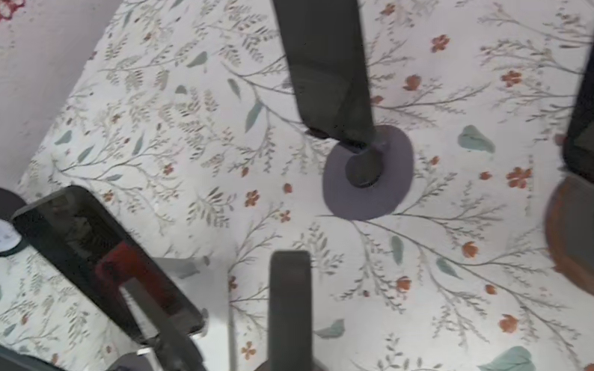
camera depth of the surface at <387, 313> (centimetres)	36.9
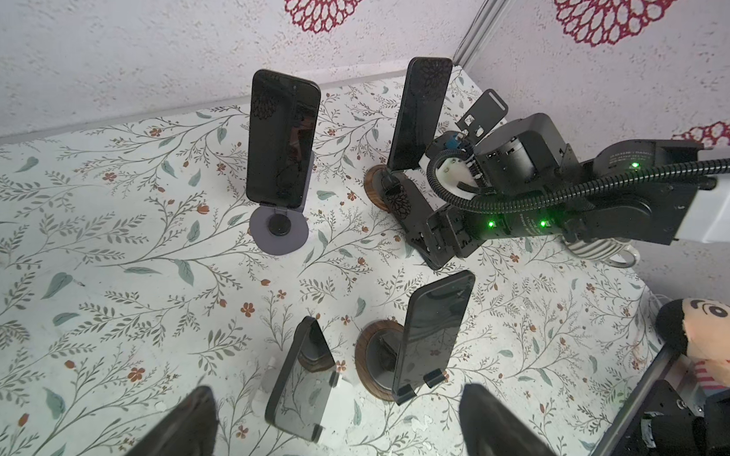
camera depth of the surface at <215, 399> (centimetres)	31.4
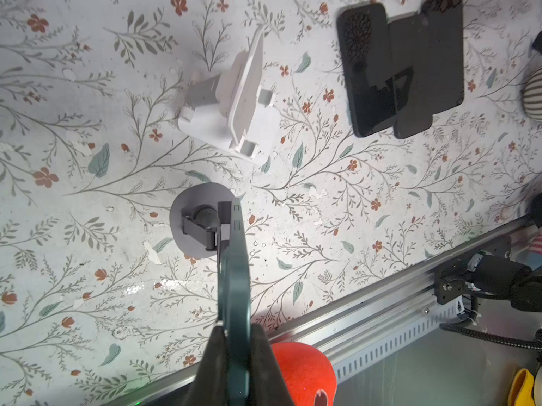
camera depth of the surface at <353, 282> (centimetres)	39.0
